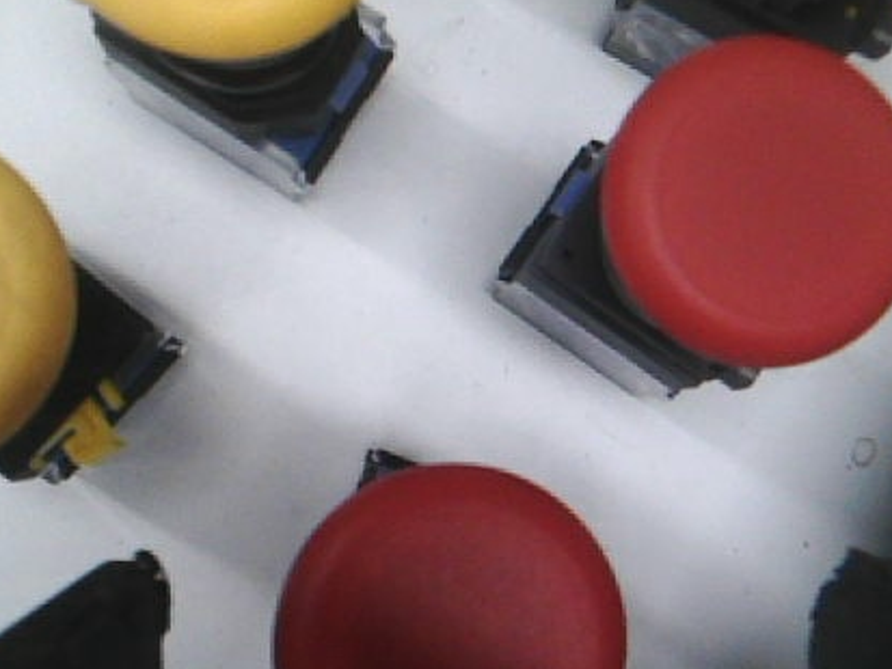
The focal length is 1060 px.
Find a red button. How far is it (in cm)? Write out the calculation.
Pixel: (448, 639)
Edges: (275, 644), (625, 644)
Apparent size = 625 − 275 = 350 px
Actual size ≈ 3.8 cm
Depth = focal length × actual size / apparent size = 1060 × 3.8 / 350 = 11.5 cm
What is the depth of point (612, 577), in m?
0.118
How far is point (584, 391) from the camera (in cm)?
19.3
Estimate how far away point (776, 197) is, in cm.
12.1
